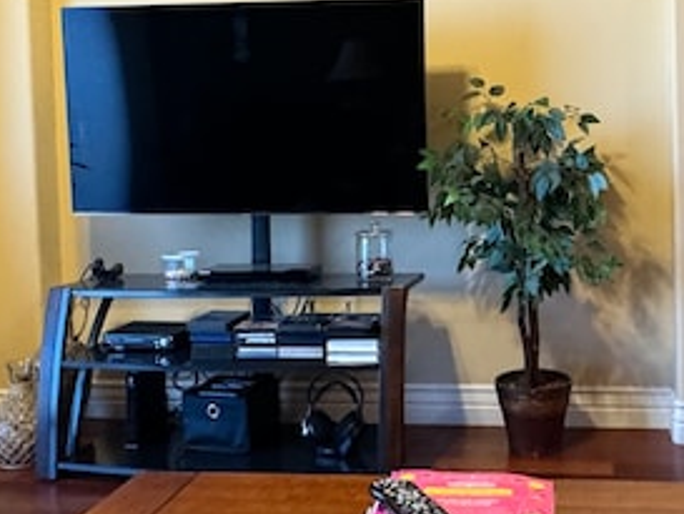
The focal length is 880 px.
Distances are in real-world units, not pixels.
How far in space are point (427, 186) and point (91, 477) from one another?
1341mm

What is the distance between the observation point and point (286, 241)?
10.5ft

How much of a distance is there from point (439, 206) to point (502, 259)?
0.81 feet

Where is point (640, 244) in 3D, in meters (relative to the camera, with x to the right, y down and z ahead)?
(1.01, -0.04, 2.89)

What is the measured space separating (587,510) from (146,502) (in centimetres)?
67

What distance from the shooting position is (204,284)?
280 centimetres

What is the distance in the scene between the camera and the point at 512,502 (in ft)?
3.79

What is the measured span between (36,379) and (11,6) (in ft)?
4.28

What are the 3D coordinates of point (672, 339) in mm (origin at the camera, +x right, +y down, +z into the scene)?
(1113, 277, 2895)

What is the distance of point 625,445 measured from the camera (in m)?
2.83

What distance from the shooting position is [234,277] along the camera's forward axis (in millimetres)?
2843

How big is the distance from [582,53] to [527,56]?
0.19 m

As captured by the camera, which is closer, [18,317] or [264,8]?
[264,8]

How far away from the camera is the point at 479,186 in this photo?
2.66m

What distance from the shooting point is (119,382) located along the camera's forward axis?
346 centimetres

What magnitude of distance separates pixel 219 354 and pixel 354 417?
466 mm

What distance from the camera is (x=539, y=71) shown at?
290cm

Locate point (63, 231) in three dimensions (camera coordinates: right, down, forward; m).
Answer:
(-1.01, -0.11, 3.44)

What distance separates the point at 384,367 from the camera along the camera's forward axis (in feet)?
8.59
